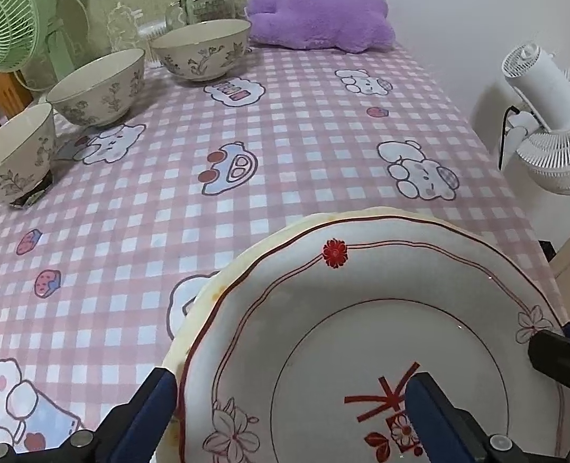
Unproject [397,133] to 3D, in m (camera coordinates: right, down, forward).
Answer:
(0.108, -0.098, 0.295)

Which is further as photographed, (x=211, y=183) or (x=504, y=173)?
(x=504, y=173)

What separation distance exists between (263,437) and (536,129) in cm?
64.6

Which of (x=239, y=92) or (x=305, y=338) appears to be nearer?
(x=305, y=338)

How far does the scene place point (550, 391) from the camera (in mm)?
100

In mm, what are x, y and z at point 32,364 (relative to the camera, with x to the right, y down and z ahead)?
(-177, 83, 161)

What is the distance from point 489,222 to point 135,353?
0.882 ft

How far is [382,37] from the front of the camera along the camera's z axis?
0.424 m

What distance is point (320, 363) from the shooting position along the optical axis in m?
0.135

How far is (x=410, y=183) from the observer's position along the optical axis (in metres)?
0.249

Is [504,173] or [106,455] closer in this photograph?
[106,455]

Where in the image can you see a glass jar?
(207, 2)

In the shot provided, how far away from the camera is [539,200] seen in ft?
2.709

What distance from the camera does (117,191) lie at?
0.849 ft

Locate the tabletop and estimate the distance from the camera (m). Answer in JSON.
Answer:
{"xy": [296, 168], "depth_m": 0.260}

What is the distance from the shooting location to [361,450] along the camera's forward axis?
0.361ft

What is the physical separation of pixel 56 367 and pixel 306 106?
0.323 m

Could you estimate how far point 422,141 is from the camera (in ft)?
0.947

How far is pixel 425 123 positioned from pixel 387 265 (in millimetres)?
230
